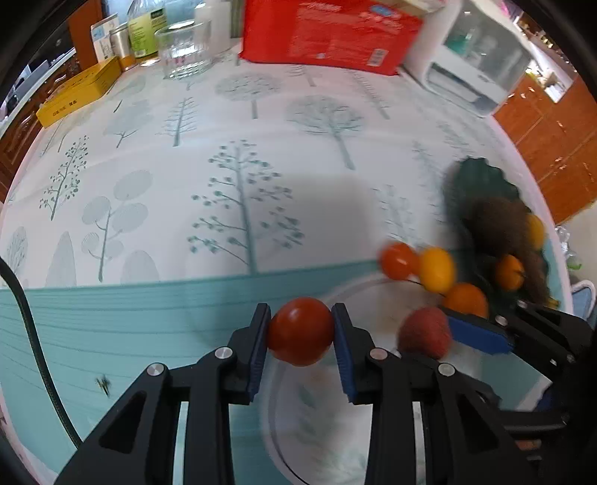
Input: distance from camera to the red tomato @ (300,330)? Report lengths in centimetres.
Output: 10.0cm from the camera.
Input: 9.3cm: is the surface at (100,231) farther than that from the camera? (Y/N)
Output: Y.
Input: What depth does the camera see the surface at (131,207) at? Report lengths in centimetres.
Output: 15.5cm.
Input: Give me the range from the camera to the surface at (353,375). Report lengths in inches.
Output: Approximately 2.7in.
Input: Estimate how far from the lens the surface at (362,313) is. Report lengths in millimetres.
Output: It's roughly 155mm from the lens.
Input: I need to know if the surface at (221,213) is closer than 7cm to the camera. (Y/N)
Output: N.
